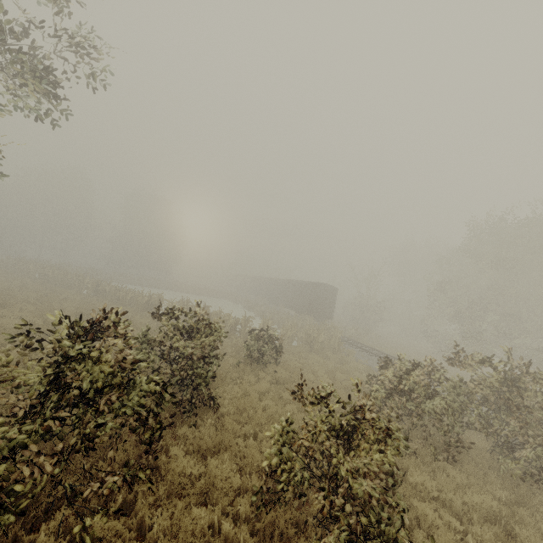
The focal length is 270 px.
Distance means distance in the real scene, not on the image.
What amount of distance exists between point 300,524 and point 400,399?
536 centimetres

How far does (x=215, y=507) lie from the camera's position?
448 centimetres

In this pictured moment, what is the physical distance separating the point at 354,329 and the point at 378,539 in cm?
2648

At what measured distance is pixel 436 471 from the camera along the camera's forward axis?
724 centimetres

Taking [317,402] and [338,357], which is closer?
[317,402]

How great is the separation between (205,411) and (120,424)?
3.35 meters

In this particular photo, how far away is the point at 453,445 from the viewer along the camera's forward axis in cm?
768

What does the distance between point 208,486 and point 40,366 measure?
140 inches

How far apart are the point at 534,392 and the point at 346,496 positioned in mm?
7472

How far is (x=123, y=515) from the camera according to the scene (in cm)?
405

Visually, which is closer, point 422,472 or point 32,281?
point 422,472

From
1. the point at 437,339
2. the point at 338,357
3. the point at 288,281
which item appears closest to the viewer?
the point at 338,357

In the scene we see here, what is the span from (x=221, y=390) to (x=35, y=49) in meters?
10.7

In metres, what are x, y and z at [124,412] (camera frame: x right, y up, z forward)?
(-2.34, -2.24, 4.31)

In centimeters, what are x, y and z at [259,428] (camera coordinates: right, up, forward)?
(-34, -441, 761)

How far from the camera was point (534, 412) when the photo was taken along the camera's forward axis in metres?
7.07

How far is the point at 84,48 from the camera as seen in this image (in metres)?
6.82

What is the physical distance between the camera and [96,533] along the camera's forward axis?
3748 millimetres

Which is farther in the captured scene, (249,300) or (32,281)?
(249,300)

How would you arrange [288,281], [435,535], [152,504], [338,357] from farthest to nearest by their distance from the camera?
[288,281], [338,357], [435,535], [152,504]

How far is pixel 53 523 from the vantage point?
374 centimetres

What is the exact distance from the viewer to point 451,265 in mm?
27750
